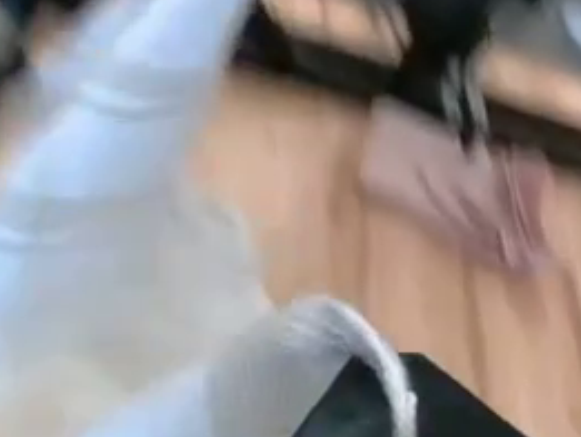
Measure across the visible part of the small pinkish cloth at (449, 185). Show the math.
Real size ≈ 19.6 cm
Opposite edges: (364, 155), (542, 218)
Size in pixels = √((542 − 364)² + (218 − 155)²) = 189 px
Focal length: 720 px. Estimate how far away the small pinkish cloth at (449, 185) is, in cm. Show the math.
Depth = focal length × real size ÷ size in pixels = 720 × 19.6 ÷ 189 = 74.7 cm
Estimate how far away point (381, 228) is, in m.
0.65
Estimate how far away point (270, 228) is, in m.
0.60
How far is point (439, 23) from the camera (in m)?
0.66
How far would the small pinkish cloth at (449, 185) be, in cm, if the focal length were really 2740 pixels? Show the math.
Depth = focal length × real size ÷ size in pixels = 2740 × 19.6 ÷ 189 = 284.1 cm
